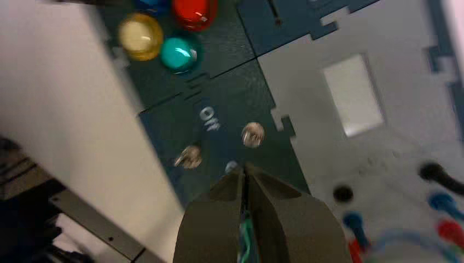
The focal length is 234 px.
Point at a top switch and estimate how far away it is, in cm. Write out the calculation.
Location: (252, 134)
Edges: (252, 122), (252, 147)
Apparent span = 147 - 122 = 25 px
Actual span ≈ 1.9 cm
Depth = focal length * actual span / apparent span = 234 * 1.9 / 25 = 17.8 cm
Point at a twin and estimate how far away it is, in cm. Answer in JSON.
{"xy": [188, 157], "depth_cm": 18.8}
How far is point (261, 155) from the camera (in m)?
0.18
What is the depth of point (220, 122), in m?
0.18
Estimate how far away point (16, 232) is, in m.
0.35
